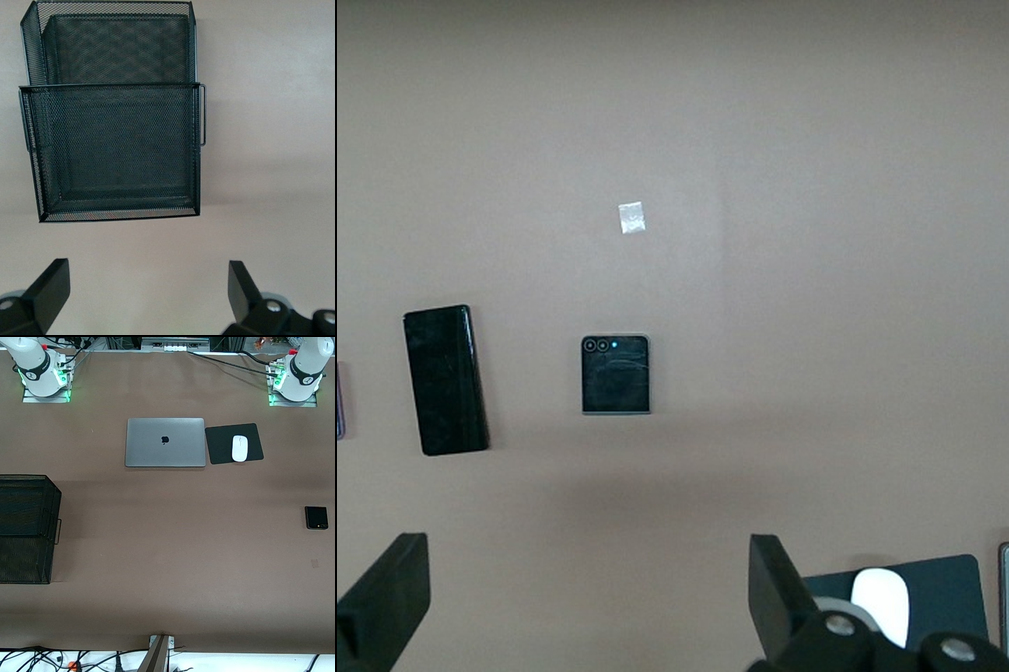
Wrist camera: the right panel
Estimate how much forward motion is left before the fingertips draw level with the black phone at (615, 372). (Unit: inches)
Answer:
15.9 inches
